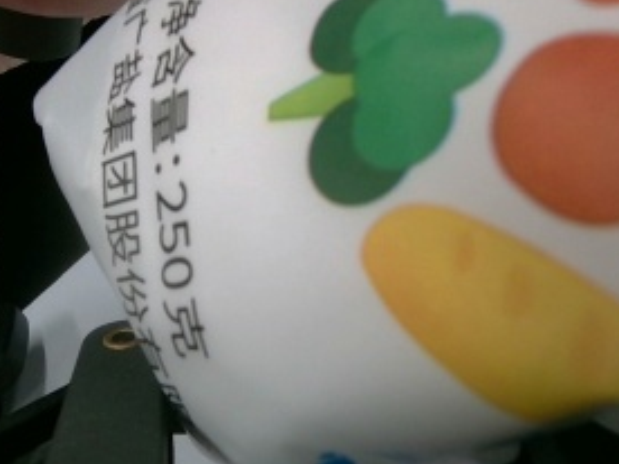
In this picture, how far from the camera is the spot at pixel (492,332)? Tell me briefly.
Around 0.046 m.
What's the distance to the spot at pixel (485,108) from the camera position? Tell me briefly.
Roughly 0.046 m from the viewpoint.
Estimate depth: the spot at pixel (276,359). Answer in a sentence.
Its depth is about 0.055 m.
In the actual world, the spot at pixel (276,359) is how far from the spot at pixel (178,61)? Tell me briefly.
Around 0.038 m.
